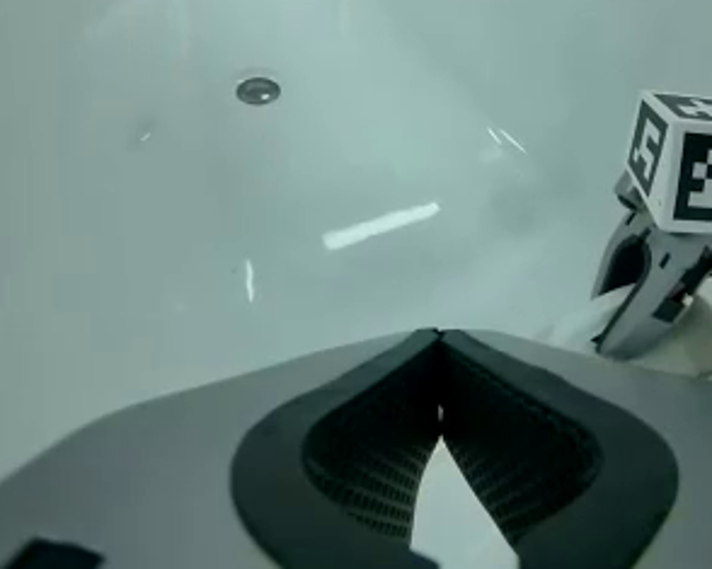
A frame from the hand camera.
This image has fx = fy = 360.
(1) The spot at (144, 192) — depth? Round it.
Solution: 0.43 metres, roughly.
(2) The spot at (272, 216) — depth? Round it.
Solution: 0.44 metres, roughly.
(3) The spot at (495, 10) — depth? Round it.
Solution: 0.47 metres, roughly.
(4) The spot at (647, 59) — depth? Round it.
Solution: 0.31 metres, roughly.
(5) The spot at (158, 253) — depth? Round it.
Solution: 0.41 metres, roughly.
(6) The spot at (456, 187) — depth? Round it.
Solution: 0.48 metres, roughly.
